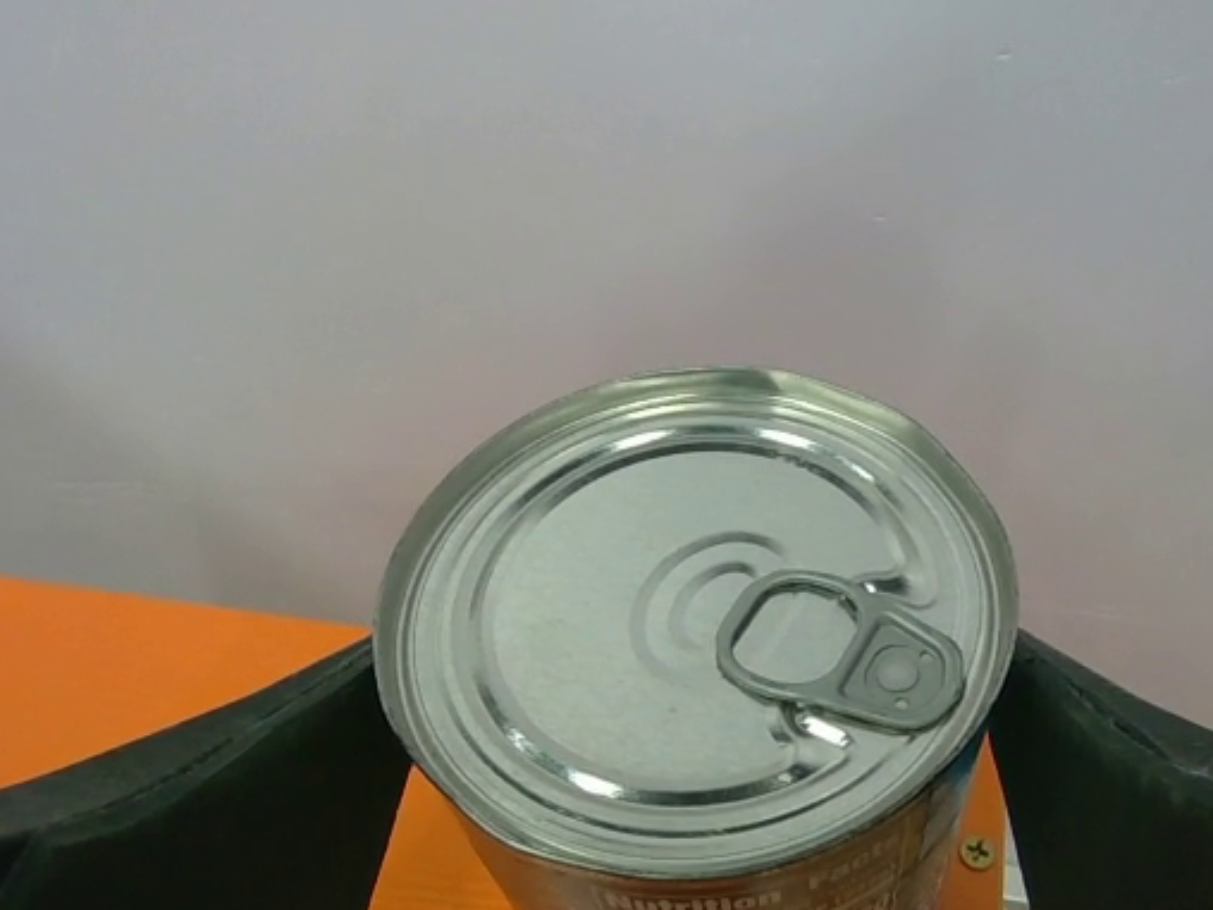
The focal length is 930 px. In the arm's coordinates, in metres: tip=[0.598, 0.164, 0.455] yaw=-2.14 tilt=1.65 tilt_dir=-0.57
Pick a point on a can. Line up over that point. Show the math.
Can: pixel (693, 631)
Going straight down, the gripper lands at: (702, 650)
Gap right in the picture ≈ 0.001 m
Gap up in the picture ≈ -0.015 m (measured in the arm's xy plane; from this camera angle, the point appears above the landing spot)
Picture right, in the arm's axes = (cos(yaw), sin(yaw)) = (cos(-2.14), sin(-2.14)) = (-0.539, -0.842)
Picture up, in the arm's axes = (-sin(yaw), cos(yaw)) = (0.842, -0.539)
Move = gap right · picture right + gap up · picture up = 0.001 · (-0.539, -0.842) + (-0.015) · (0.842, -0.539) = (-0.013, 0.007) m
Target = tip + move = (0.598, 0.164) + (-0.013, 0.007) = (0.585, 0.171) m
Distance to move = √((-0.013)² + 0.007²) = 0.015 m
Lined up before the move (within 0.02 m)? 0.015 < 0.02, so yes
